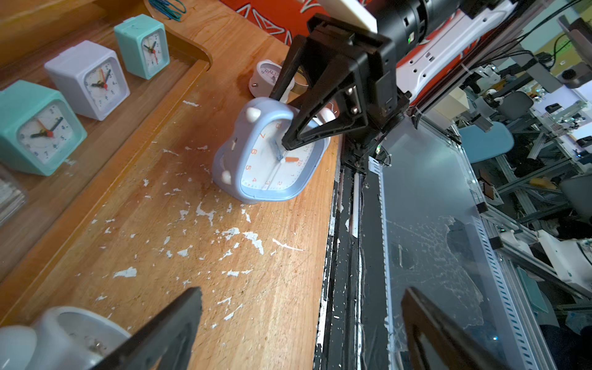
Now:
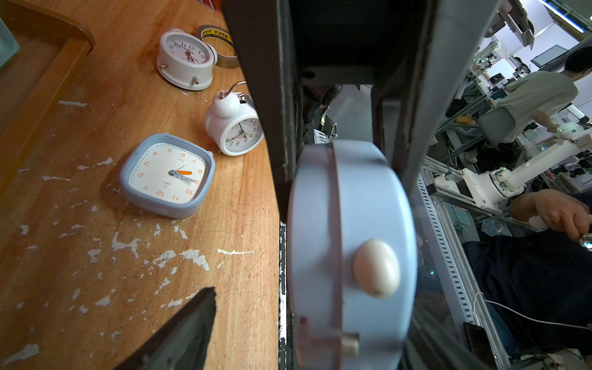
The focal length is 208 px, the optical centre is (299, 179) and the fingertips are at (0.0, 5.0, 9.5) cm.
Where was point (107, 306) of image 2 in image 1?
[185, 258]
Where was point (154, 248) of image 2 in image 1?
[224, 222]
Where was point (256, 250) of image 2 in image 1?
[305, 250]
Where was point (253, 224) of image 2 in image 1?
[305, 225]
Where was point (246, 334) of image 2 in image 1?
[286, 325]
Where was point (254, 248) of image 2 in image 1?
[303, 247]
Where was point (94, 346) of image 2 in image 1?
[171, 286]
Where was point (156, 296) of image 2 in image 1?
[220, 262]
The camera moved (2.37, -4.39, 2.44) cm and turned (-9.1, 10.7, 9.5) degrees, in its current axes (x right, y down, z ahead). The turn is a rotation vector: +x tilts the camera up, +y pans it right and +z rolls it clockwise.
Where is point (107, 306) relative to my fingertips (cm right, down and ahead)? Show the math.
Match in image 1: (185, 258)
Lens distortion: small
Corrected for the turn = (185, 258) rotated by (9.1, -10.7, -9.5) degrees = (151, 251)
Disparity in y = 251 - 306 = -55 px
Pixels from centre = 251 - 179 = 72 px
Depth = (focal length · move down - pixels from centre · move ahead) / disparity = (208 · (-4.39) - 72 · 2.44) / (-55) = (-913.12 - 175.68) / (-55) = -1088.8 / (-55) = 19.8 cm
Right of the camera ≈ -18.3 cm
Down from the camera ≈ 11.5 cm
From the fingertips = (right, down, depth) - fingertips = (-18.3, 11.5, 19.8) - (0.0, 5.0, 9.5) = (-18.3, 6.5, 10.3) cm
Between the fingers? no
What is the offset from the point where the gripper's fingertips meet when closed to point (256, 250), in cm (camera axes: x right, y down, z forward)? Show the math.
Match in image 1: (305, 250)
Lens distortion: small
Corrected for the turn = (305, 250) rotated by (9.1, -10.7, -9.5) degrees = (275, 216)
Disparity in y = 216 - 250 = -34 px
Pixels from centre = 216 - 179 = 37 px
Depth = (focal length · move down - pixels from centre · move ahead) / disparity = (208 · (-4.39) - 37 · 2.44) / (-34) = (-913.12 - 90.28) / (-34) = -1003.4 / (-34) = 29.5 cm
Right of the camera ≈ -6.0 cm
Down from the camera ≈ 9.4 cm
From the fingertips = (right, down, depth) - fingertips = (-6.0, 9.4, 29.5) - (0.0, 5.0, 9.5) = (-6.0, 4.4, 20.0) cm
Between the fingers? no
